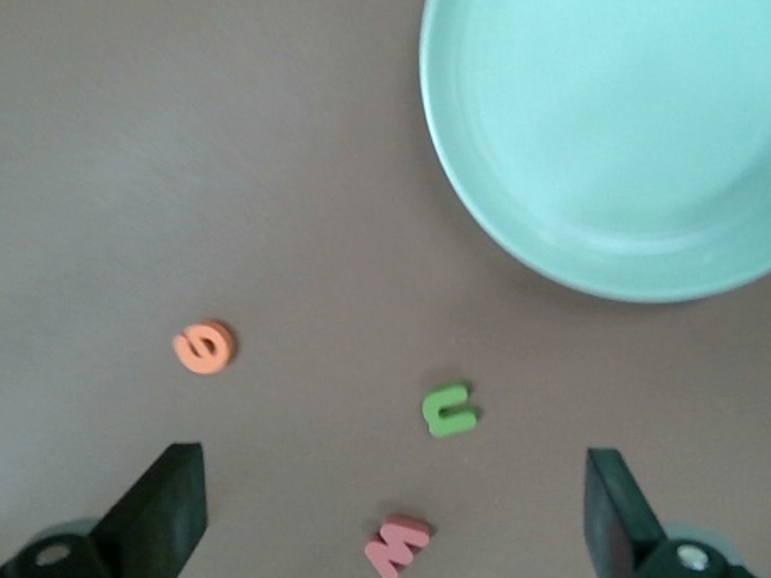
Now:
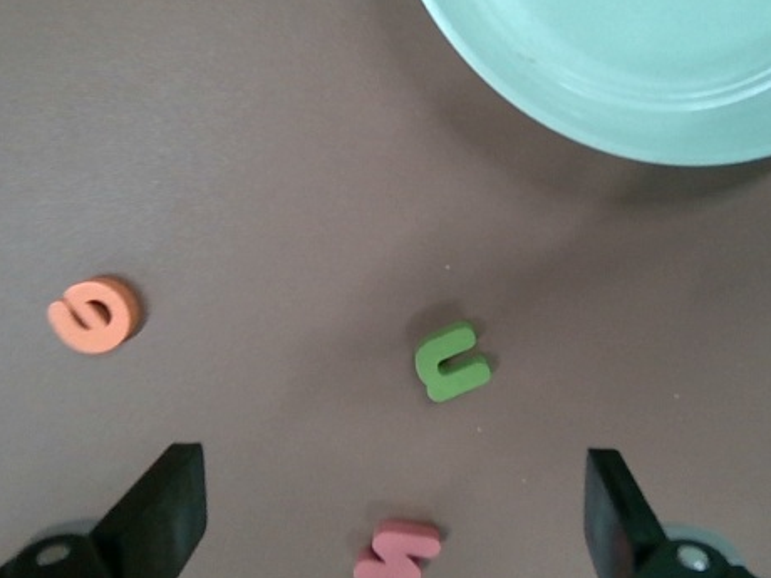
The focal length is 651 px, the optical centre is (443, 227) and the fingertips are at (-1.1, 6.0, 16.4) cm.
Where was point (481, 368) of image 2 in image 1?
[470, 417]
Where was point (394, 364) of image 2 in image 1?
[407, 406]
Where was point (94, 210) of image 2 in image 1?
[211, 276]
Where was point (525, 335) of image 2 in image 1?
[505, 397]
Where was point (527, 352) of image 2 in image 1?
[506, 408]
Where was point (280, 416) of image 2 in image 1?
[322, 432]
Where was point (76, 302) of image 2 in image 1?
[193, 337]
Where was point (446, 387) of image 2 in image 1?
[443, 427]
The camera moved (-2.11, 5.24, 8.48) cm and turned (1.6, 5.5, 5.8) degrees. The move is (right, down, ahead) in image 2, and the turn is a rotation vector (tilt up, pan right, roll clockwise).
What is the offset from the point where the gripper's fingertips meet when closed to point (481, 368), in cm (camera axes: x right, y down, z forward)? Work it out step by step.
Match in image 1: (470, 417)
Lens distortion: small
Corrected for the turn = (470, 417) rotated by (-1.6, -5.5, -5.8) degrees = (428, 436)
Disparity in y = 436 - 368 = 68 px
Pixels from centre = 436 - 227 = 209 px
Depth = (focal length × move down - pixels from centre × move ahead) / disparity = (651 × 5.24 - 209 × 8.48) / 68 = (3411.24 - 1772.32) / 68 = 1638.92 / 68 = 24.1 cm
Right of the camera = (x - centre x) × depth / focal length = (481 - 443) × 24.1 / 651 = 1.4 cm
Down from the camera = (y - centre y) × depth / focal length = (368 - 227) × 24.1 / 651 = 5.2 cm
Offset = (right, down, depth) - fingertips = (1.4, 5.2, 24.1) - (-1.1, 6.0, 16.4) = (2.5, -0.8, 7.7) cm
Would the fingertips close on that exact spot? no
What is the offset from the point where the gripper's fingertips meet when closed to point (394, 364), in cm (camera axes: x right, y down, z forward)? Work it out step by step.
Match in image 1: (407, 406)
Lens distortion: small
Corrected for the turn = (407, 406) rotated by (-1.6, -5.5, -5.8) degrees = (363, 433)
Disparity in y = 433 - 364 = 69 px
Pixels from centre = 433 - 227 = 206 px
Depth = (focal length × move down - pixels from centre × move ahead) / disparity = (651 × 5.24 - 206 × 8.48) / 69 = (3411.24 - 1746.88) / 69 = 1664.36 / 69 = 24.1 cm
Right of the camera = (x - centre x) × depth / focal length = (394 - 443) × 24.1 / 651 = -1.8 cm
Down from the camera = (y - centre y) × depth / focal length = (364 - 227) × 24.1 / 651 = 5.1 cm
Offset = (right, down, depth) - fingertips = (-1.8, 5.1, 24.1) - (-1.1, 6.0, 16.4) = (-0.7, -0.9, 7.7) cm
Would the fingertips close on that exact spot? no
